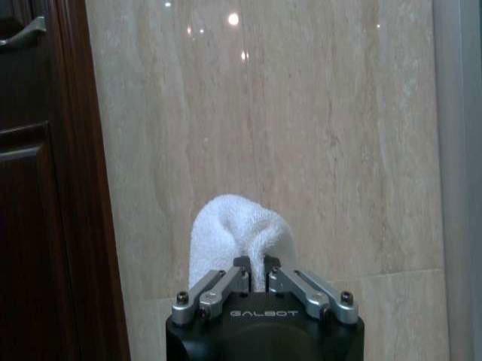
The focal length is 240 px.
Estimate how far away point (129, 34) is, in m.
0.381
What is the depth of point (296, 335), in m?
0.117
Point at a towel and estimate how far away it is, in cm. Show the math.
Position in the image: (238, 236)
Edge pixels: (190, 240), (293, 244)
Span in pixels = √((293 - 190)² + (244 - 240)²) = 103 px
Actual span ≈ 9.6 cm
Depth = focal length × actual span / span in pixels = 240 × 9.6 / 103 = 22.4 cm
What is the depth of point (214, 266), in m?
0.214
